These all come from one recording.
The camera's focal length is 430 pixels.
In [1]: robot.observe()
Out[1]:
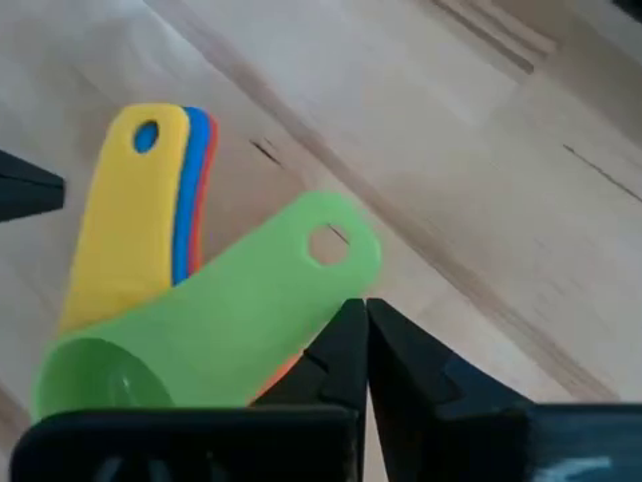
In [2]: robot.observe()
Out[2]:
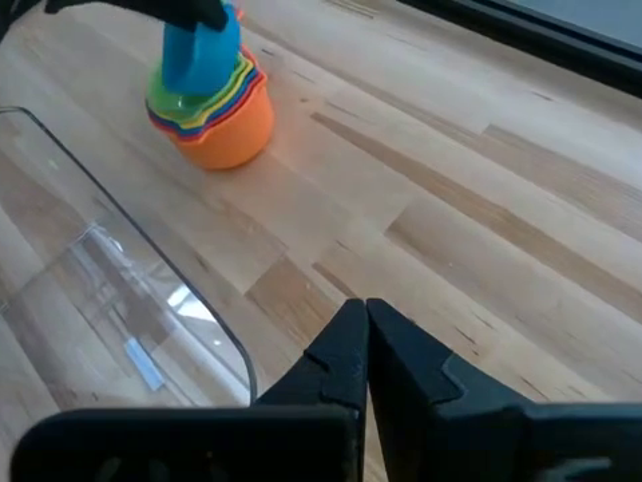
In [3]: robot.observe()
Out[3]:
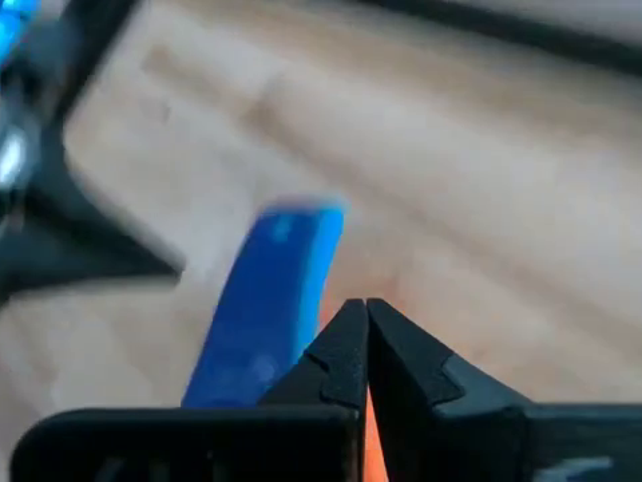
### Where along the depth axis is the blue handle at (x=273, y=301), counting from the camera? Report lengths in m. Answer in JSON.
{"result_m": 0.149}

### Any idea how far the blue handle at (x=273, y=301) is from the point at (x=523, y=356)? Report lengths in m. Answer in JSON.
{"result_m": 0.101}

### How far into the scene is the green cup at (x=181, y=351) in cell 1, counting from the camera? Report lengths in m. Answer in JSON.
{"result_m": 0.119}

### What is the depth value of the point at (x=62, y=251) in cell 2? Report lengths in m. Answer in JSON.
{"result_m": 0.339}

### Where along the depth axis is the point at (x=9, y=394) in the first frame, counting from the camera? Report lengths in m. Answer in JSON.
{"result_m": 0.256}

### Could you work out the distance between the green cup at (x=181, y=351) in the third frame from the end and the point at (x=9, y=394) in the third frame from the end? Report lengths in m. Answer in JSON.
{"result_m": 0.207}

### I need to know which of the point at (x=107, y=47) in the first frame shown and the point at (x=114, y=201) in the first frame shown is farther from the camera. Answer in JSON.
{"result": "point at (x=107, y=47) in the first frame shown"}

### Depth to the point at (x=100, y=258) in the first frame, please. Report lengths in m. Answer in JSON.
{"result_m": 0.133}

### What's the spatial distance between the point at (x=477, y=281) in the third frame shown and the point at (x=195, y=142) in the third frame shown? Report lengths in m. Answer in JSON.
{"result_m": 0.199}

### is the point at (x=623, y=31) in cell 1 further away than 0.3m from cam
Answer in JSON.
{"result": false}

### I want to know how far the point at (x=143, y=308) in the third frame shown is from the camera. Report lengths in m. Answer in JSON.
{"result_m": 0.270}

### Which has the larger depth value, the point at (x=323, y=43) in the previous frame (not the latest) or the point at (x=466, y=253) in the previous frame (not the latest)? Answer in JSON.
{"result": "point at (x=323, y=43) in the previous frame (not the latest)"}

